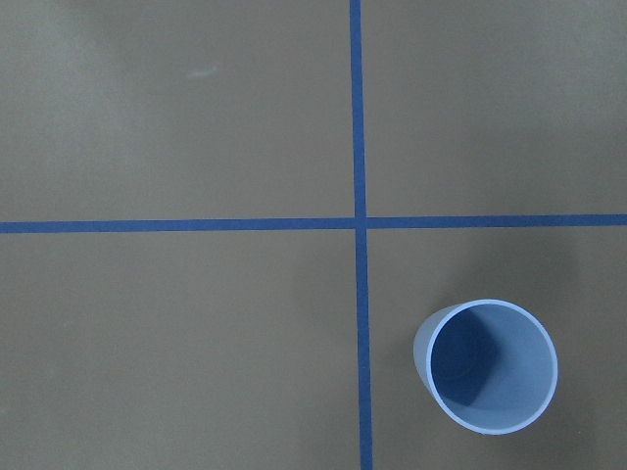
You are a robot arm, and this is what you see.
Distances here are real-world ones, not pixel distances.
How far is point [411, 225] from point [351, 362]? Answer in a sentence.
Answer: A straight line from point [411, 225] to point [351, 362] would be 5.0 inches long.
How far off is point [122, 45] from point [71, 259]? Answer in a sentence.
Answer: The distance from point [71, 259] to point [122, 45] is 7.9 inches.
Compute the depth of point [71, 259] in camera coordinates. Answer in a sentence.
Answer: From the lens, point [71, 259] is about 15.5 inches away.
